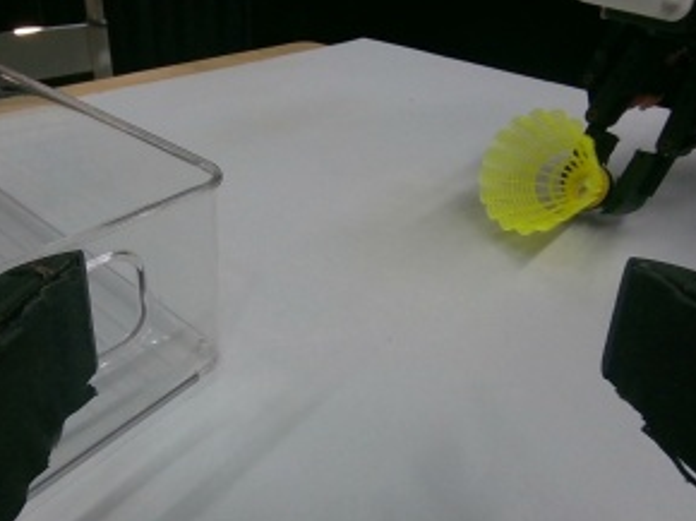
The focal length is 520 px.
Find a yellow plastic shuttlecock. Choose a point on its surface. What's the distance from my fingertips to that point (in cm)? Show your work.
Where the fingertips would meet: at (344, 289), depth ≈ 11.4 cm
Yellow plastic shuttlecock: at (541, 171), depth ≈ 28.5 cm
Forward = object depth - fingertip depth = 28.5 - 11.4 = 17.1 cm
Right of the fingertips ≈ 12.2 cm
Down from the fingertips ≈ -5.3 cm
Total distance = √(forward² + right² + down²) = √(17.1² + 12.2² + (-5.3)²) = 21.7 cm
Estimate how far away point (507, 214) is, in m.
0.28
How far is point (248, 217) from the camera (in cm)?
29.2
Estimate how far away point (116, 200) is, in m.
0.21
